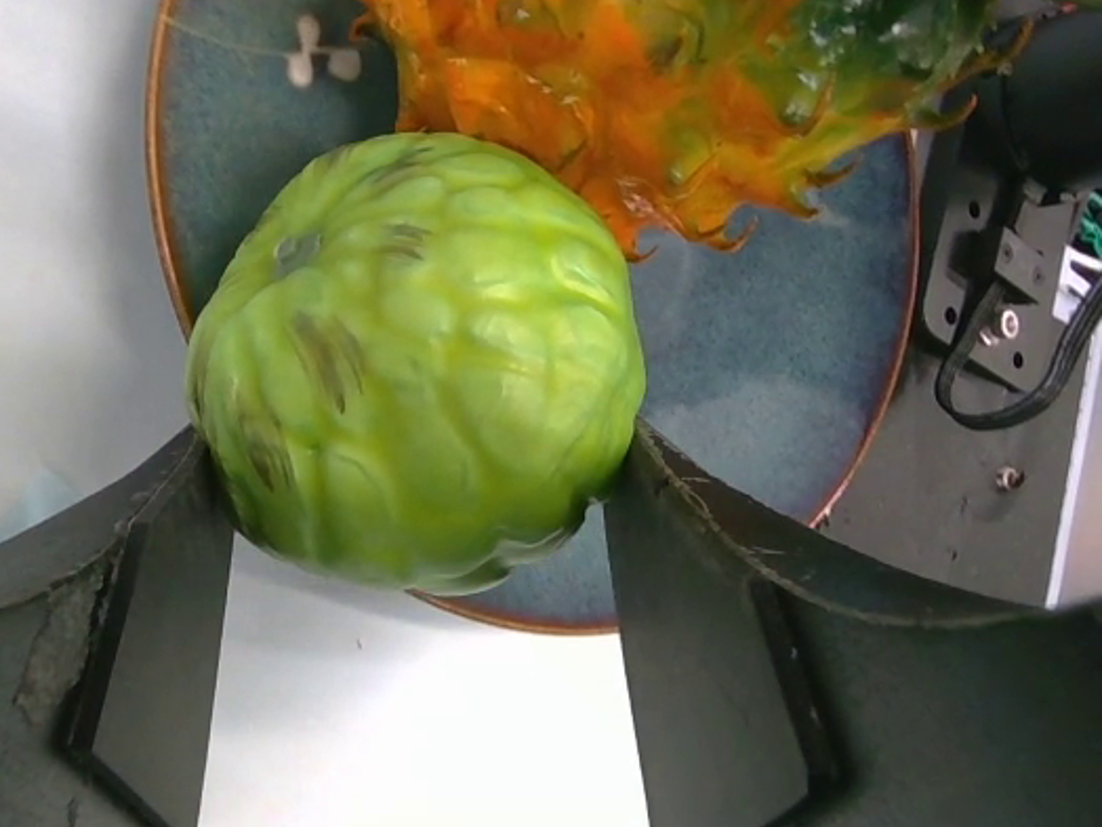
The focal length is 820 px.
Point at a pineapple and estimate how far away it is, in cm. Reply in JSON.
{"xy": [684, 11], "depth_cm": 11.8}
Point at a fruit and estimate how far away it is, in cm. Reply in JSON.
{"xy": [417, 362], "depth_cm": 10.7}
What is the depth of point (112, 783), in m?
0.08
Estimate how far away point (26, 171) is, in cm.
16.8
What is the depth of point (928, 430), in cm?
27.6
